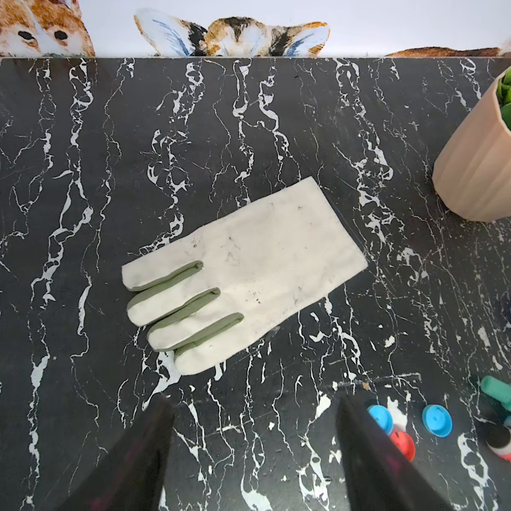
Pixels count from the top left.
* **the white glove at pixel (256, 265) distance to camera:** 32.3 centimeters.
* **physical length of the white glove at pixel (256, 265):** 23.7 centimeters.
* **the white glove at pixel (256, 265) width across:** 13.2 centimeters.
